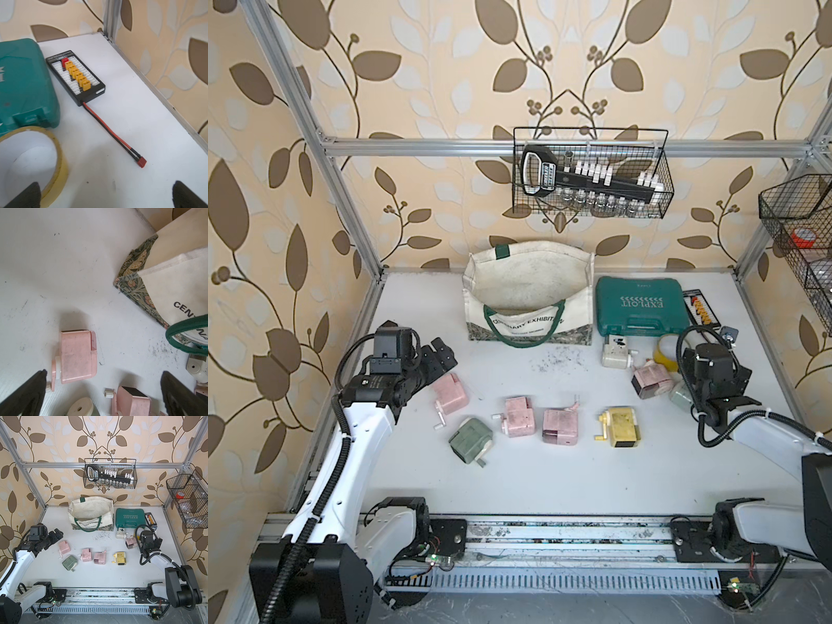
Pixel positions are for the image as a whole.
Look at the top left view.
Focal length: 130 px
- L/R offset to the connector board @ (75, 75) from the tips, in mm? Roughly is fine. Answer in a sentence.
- The left-right offset of the connector board @ (75, 75) with respect to the end effector is 56 mm left.
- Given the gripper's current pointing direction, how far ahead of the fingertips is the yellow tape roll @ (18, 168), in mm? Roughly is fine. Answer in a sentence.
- The forward offset of the yellow tape roll @ (18, 168) from the gripper's fingertips along the gripper's axis is 75 mm.
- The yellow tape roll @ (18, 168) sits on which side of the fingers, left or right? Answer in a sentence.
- To line up with the yellow tape roll @ (18, 168), the gripper must shift left.
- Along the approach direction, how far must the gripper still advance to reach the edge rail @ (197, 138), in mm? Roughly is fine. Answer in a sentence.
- In the pointing direction, the distance still to close between the jaws and the edge rail @ (197, 138) is 163 mm.
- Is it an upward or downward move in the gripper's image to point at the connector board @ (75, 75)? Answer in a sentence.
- Judging by the wrist camera, the tool tip reaches alignment with the connector board @ (75, 75) by moving up.
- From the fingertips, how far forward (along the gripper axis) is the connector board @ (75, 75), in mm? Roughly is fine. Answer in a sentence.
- In the gripper's forward direction, the gap from the tips to the connector board @ (75, 75) measures 223 mm.
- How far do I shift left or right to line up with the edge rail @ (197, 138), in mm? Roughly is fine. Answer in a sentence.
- With respect to the gripper tips, the lateral displacement of the edge rail @ (197, 138) is 197 mm right.
